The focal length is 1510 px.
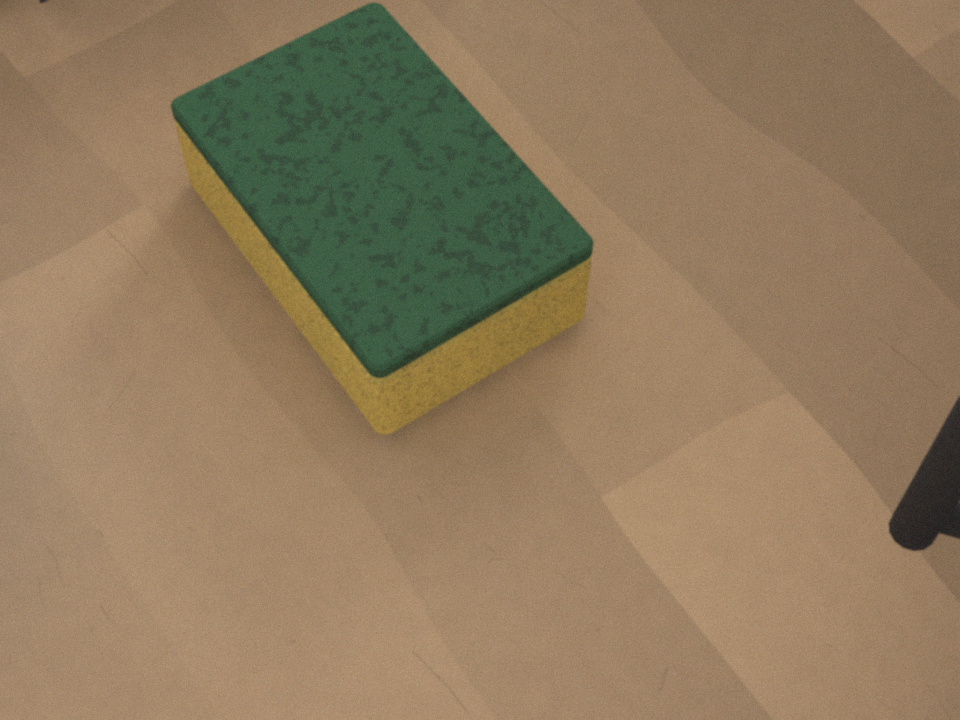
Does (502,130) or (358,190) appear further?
(502,130)

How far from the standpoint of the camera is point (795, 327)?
0.439 metres

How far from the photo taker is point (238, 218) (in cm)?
43.0

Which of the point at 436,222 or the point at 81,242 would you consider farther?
the point at 81,242

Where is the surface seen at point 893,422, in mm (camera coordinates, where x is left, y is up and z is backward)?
(-116, -18, -422)

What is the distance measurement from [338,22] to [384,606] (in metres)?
0.175

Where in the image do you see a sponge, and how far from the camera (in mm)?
(384, 214), 412 mm

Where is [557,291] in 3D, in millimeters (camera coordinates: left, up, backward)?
(-21, 19, -414)

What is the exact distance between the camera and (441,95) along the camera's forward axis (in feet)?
1.425

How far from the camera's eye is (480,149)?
42.4 cm

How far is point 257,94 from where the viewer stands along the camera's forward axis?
1.424ft

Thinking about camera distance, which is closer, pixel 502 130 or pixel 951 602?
pixel 951 602

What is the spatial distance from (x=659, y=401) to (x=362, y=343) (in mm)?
90

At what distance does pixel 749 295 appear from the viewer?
0.444m

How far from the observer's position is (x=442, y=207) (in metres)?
0.413

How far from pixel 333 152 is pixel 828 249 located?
0.496ft

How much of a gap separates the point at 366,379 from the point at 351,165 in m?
0.064

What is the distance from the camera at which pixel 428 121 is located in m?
0.429
